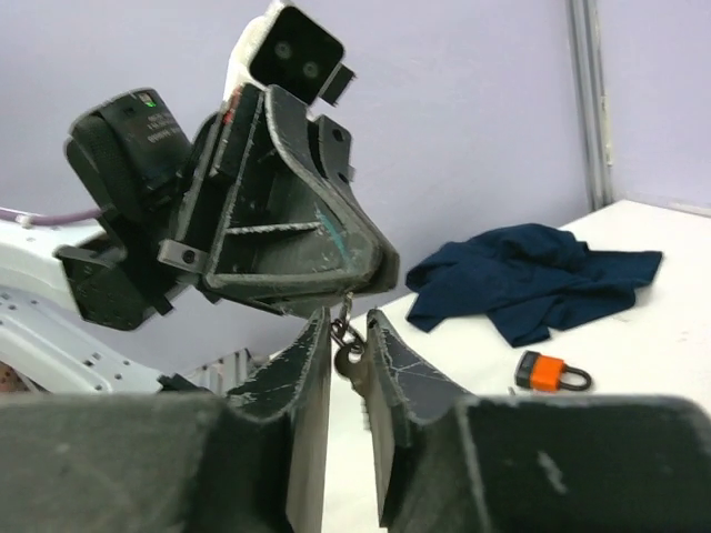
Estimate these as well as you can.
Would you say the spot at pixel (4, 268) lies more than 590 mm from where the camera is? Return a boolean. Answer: false
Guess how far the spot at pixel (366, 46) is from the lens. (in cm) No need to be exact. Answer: ~65 cm
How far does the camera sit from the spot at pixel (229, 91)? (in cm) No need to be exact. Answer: ~23 cm
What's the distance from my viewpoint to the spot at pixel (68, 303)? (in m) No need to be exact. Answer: ~0.31 m
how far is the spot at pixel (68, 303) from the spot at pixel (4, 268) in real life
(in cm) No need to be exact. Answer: ~7 cm
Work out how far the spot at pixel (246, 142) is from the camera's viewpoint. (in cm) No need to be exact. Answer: ~20 cm
